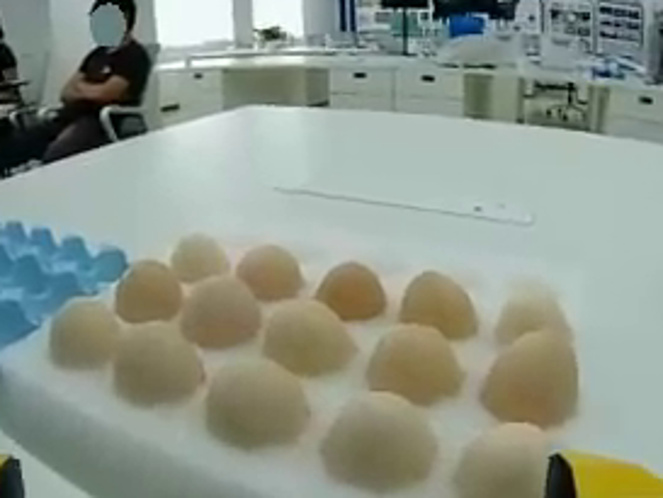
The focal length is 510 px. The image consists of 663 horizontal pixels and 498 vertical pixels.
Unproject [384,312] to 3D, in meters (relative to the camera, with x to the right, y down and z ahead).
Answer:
(0.029, 0.035, 0.280)

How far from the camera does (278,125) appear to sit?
1.007 m

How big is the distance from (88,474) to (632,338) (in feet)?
1.111

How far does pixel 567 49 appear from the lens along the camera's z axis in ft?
9.550

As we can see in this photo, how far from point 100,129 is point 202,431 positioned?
222.6 centimetres

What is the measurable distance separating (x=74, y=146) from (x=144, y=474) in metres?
2.092

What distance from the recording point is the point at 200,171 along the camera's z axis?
0.708 metres

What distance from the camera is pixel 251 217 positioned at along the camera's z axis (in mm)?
533

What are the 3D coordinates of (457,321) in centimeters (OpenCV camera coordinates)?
(6.5, 3.7, 25.6)

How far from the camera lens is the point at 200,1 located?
6069mm

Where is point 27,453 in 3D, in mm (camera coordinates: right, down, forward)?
(-149, 105, 211)

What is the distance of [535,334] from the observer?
0.210 metres

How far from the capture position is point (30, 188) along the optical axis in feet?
2.185

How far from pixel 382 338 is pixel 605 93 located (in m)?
2.790

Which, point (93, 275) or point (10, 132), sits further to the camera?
point (10, 132)

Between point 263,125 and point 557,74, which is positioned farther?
point 557,74

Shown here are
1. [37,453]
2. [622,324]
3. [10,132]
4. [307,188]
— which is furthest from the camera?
[10,132]

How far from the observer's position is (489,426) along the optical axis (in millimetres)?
195

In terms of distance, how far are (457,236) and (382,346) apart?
0.272 meters

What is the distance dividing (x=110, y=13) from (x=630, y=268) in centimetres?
256.0

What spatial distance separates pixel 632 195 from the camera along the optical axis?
1.921 ft

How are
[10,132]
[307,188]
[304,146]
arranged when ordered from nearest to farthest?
[307,188], [304,146], [10,132]

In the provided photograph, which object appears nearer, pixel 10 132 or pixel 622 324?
pixel 622 324
